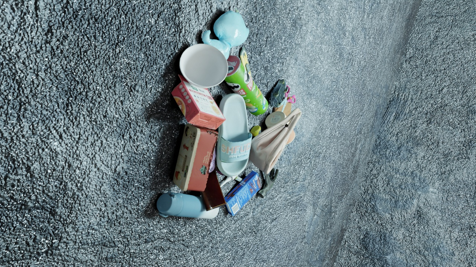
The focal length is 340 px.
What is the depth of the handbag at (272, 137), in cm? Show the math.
Edges: (298, 108), (262, 171)
Physical size parallel to the image plane ~ 24.0 cm
Size in the image = sqrt((298 - 262)**2 + (171 - 108)**2) = 73 px
Depth = focal length * physical size / size in the image = 340 * 24.0 / 73 = 111.8 cm
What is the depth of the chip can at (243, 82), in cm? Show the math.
Edges: (227, 59), (267, 109)
Physical size parallel to the image plane ~ 19.3 cm
Size in the image = sqrt((267 - 227)**2 + (109 - 59)**2) = 64 px
Depth = focal length * physical size / size in the image = 340 * 19.3 / 64 = 102.5 cm
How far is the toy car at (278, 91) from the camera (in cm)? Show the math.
Edges: (284, 80), (270, 105)
Physical size parallel to the image plane ~ 10.3 cm
Size in the image = sqrt((284 - 270)**2 + (105 - 80)**2) = 29 px
Depth = focal length * physical size / size in the image = 340 * 10.3 / 29 = 120.8 cm
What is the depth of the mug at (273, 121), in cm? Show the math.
Edges: (268, 115), (294, 137)
Physical size parallel to the image plane ~ 12.7 cm
Size in the image = sqrt((294 - 268)**2 + (137 - 115)**2) = 34 px
Depth = focal length * physical size / size in the image = 340 * 12.7 / 34 = 127.0 cm
